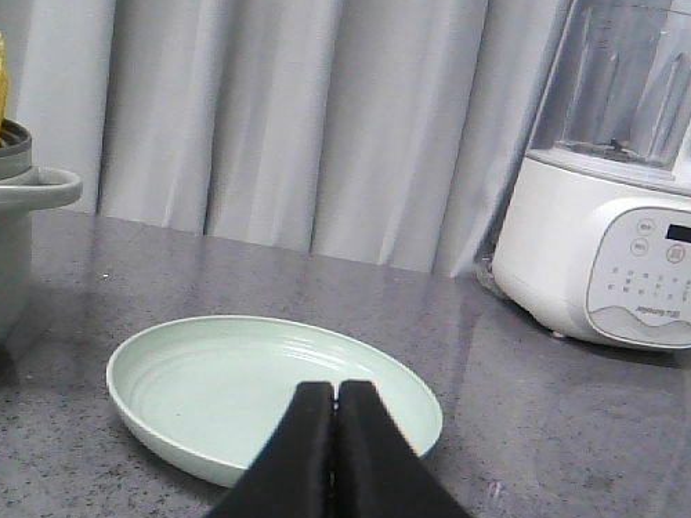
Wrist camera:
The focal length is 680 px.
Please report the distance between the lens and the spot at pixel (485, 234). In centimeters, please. 83.1
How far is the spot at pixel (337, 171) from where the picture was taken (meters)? 0.818
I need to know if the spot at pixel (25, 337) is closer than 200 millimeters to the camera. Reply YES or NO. NO
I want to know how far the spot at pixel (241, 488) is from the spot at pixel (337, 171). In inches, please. 29.5
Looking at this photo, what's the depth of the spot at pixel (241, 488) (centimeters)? 8.1
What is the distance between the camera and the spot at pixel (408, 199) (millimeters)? 818
